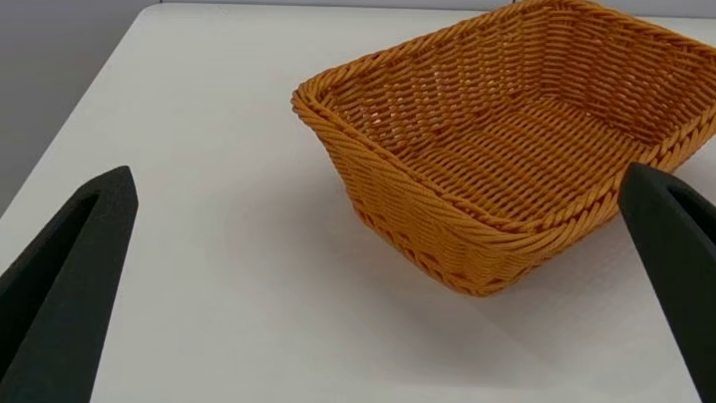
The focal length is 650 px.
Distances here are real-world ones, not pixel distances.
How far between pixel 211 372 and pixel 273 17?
42.5 cm

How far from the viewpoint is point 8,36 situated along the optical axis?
27.78 inches

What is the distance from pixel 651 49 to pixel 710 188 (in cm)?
11.1

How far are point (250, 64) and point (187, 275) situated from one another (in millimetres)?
259

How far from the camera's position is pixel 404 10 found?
68.1cm

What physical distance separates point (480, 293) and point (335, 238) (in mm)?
96

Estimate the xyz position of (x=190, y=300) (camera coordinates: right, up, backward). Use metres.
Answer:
(-0.095, -0.057, -0.363)

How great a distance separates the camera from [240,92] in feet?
1.765

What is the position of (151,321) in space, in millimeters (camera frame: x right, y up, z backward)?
(-114, -66, -349)

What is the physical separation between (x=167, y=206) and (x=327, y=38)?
274 mm

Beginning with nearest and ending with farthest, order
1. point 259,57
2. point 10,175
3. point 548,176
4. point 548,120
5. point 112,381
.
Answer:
point 112,381 → point 548,176 → point 548,120 → point 259,57 → point 10,175

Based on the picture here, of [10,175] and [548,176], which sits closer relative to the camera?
[548,176]

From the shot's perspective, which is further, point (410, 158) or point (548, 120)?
point (548, 120)

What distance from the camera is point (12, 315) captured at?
83 mm

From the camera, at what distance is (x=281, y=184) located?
0.449 metres

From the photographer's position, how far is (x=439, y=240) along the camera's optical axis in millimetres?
354

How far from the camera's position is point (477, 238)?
31.6 cm

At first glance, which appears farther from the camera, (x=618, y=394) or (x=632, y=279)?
(x=632, y=279)

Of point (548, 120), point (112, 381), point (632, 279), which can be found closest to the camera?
point (112, 381)

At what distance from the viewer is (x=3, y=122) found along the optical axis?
2.567 ft

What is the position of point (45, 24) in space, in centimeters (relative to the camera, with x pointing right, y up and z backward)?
(-34.4, 19.5, -69.7)

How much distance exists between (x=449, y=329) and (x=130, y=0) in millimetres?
520

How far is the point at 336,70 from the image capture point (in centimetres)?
41.8
